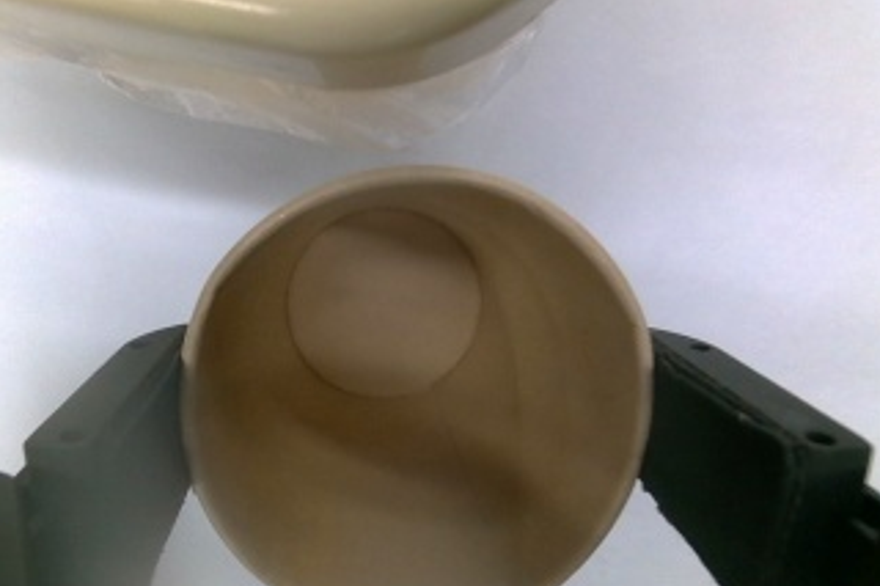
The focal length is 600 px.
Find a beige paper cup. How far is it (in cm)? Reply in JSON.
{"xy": [416, 345], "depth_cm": 16.4}
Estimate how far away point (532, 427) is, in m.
0.111
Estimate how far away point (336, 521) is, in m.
0.100
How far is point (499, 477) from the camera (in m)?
0.108
